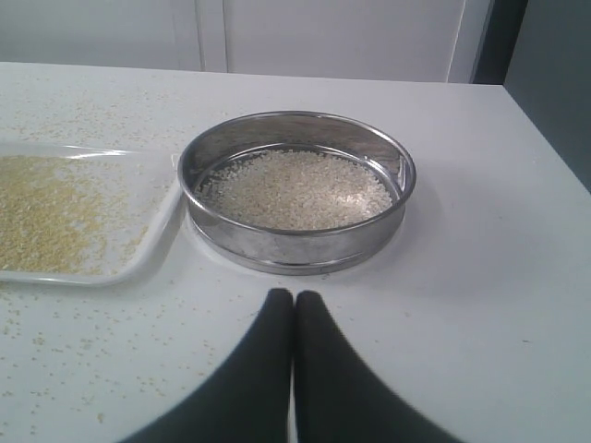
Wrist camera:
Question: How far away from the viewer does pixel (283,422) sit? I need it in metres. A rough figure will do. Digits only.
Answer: 0.06

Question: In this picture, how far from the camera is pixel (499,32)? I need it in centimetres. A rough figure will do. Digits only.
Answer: 95

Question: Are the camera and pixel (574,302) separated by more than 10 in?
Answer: Yes.

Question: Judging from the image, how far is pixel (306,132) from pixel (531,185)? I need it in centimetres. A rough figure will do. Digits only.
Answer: 24

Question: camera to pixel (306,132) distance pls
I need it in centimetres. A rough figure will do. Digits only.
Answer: 49

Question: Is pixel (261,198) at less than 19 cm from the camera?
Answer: No.

